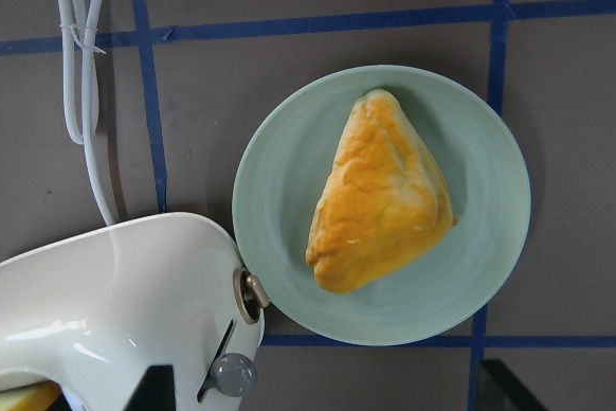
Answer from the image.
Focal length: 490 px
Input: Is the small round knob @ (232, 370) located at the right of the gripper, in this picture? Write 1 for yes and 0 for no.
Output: 0
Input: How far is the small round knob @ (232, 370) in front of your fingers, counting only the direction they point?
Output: 3.4in.
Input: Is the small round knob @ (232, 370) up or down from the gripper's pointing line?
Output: Down.
